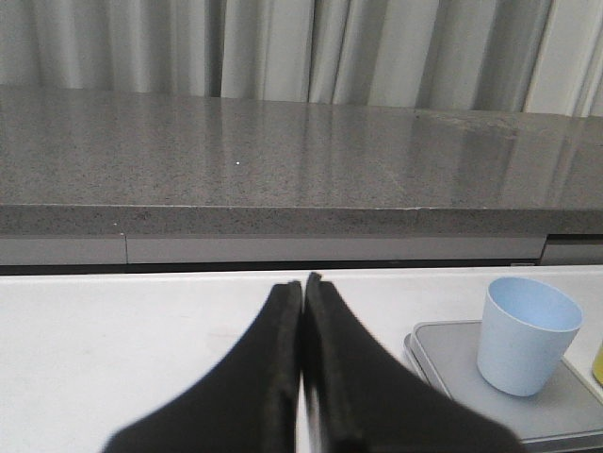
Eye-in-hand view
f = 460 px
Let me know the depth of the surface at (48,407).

40.1 cm

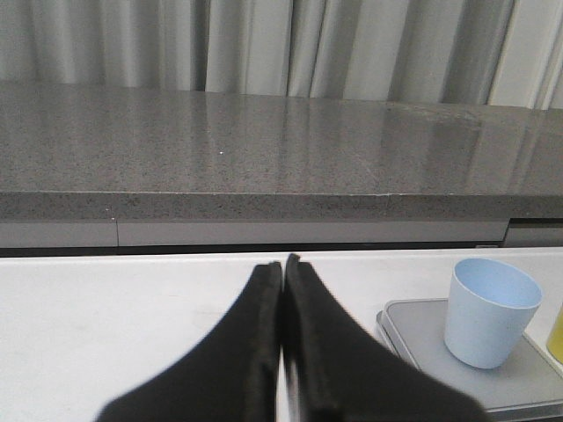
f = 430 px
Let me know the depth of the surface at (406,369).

6.8 cm

